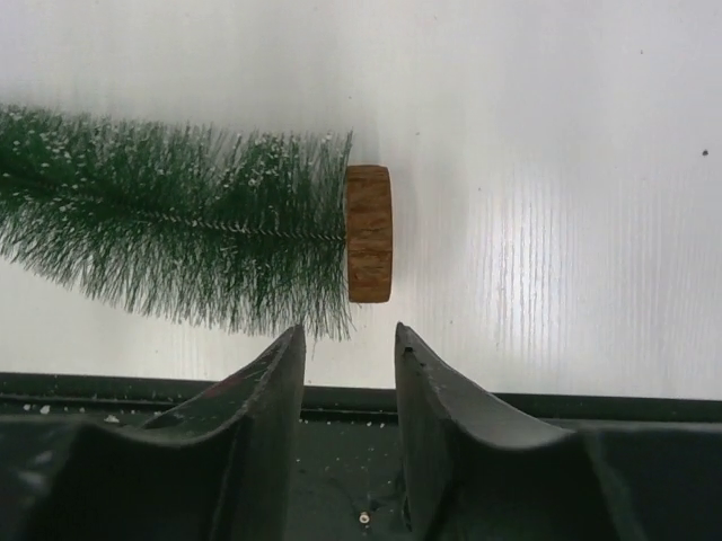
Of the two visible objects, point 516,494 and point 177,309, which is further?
point 177,309

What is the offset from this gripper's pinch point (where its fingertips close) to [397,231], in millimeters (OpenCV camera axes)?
(30, -51, 173)

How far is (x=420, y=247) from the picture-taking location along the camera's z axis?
12.64 inches

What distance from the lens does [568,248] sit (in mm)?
307

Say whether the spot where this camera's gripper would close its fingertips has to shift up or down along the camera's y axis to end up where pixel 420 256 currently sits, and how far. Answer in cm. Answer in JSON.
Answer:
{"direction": "up", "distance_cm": 3.3}

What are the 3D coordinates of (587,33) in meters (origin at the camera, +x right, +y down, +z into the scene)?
(0.150, -0.159, 0.289)

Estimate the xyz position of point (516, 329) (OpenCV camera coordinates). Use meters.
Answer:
(0.112, 0.040, 0.319)

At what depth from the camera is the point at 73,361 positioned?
37.4 centimetres

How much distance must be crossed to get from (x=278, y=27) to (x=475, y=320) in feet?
0.84

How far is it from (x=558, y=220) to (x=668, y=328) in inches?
4.24

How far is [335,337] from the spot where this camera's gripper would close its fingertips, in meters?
0.19

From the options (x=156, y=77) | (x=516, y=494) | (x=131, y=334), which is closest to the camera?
(x=516, y=494)

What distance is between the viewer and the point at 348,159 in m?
0.32

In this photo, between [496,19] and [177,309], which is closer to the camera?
[496,19]

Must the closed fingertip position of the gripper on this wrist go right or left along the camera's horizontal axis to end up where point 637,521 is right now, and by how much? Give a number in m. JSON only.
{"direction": "right", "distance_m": 0.023}

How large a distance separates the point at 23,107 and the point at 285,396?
1.265ft

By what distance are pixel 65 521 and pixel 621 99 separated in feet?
1.15

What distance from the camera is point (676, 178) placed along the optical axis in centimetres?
29.2

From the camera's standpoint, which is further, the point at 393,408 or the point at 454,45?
the point at 393,408

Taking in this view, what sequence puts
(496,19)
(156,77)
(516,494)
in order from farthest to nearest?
(156,77) → (496,19) → (516,494)

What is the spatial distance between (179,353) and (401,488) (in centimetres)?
20.6

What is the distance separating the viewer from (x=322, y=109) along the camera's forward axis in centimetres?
31.8

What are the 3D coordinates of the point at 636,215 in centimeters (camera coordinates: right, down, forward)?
(18.8, -4.0, 29.8)

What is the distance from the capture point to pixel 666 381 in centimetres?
31.0

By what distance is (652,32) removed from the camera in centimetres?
28.3

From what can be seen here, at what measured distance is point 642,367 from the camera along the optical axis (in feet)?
1.02

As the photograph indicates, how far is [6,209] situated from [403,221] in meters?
0.29
